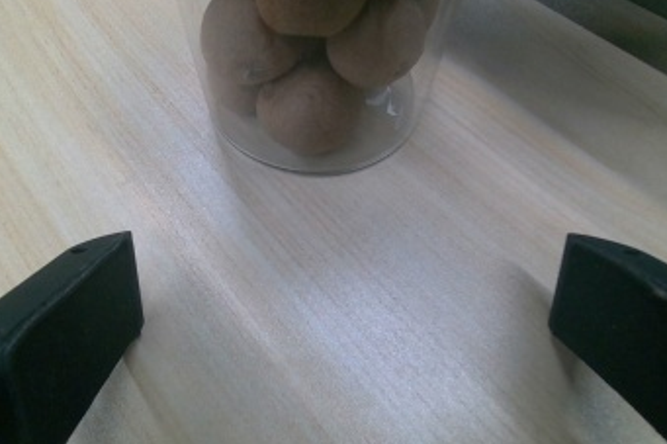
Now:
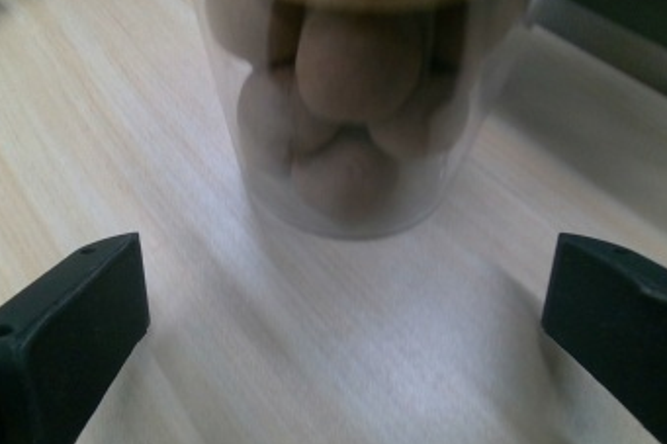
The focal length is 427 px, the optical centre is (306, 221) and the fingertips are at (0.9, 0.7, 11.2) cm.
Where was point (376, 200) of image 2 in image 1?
[338, 132]
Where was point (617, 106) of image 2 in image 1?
[577, 58]
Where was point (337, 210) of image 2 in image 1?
[301, 143]
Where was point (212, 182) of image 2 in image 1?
[180, 123]
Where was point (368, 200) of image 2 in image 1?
[330, 132]
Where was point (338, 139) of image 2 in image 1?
[298, 65]
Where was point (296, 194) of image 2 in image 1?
[261, 127]
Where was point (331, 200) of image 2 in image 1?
[295, 132]
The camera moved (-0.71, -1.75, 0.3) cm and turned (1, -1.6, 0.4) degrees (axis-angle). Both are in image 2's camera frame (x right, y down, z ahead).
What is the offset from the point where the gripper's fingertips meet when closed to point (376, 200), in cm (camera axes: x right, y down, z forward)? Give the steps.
Same point in image 1: (338, 132)
Lens distortion: small
With the camera's turn undone = (338, 132) rotated by (-1, 1.6, -0.4) degrees = (349, 139)
Shift in y = 139 − 200 = -61 px
Pixels from centre = 139 − 221 = -82 px
Depth = (focal length × move down − pixels from centre × move ahead) / shift = (427 × (-1.75) − (-82) × 0.3) / (-61) = (-747.25 − (-24.6)) / (-61) = -722.65 / (-61) = 11.8 cm
Right of the camera = (x − centre x) × depth / focal length = (376 − 306) × 11.8 / 427 = 1.9 cm
Down from the camera = (y − centre y) × depth / focal length = (200 − 221) × 11.8 / 427 = -0.6 cm
From the fingertips = (right, down, depth) − fingertips = (1.9, -0.6, 11.8) − (0.9, 0.7, 11.2) = (1.0, -1.3, 0.6) cm
Would the fingertips close on that exact spot? maybe
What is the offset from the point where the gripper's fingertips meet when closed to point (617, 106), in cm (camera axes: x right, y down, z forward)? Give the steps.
Same point in image 1: (577, 58)
Lens distortion: small
With the camera's turn undone = (577, 58) rotated by (-1, 1.6, -0.4) degrees = (591, 62)
Shift in y = 62 − 106 = -44 px
Pixels from centre = 62 − 221 = -159 px
Depth = (focal length × move down − pixels from centre × move ahead) / shift = (427 × (-1.75) − (-159) × 0.3) / (-44) = (-747.25 − (-47.7)) / (-44) = -699.55 / (-44) = 15.9 cm
Right of the camera = (x − centre x) × depth / focal length = (617 − 306) × 15.9 / 427 = 11.6 cm
Down from the camera = (y − centre y) × depth / focal length = (106 − 221) × 15.9 / 427 = -4.3 cm
From the fingertips = (right, down, depth) − fingertips = (11.6, -4.3, 15.9) − (0.9, 0.7, 11.2) = (10.7, -5.0, 4.7) cm
Would the fingertips close on that exact spot? no
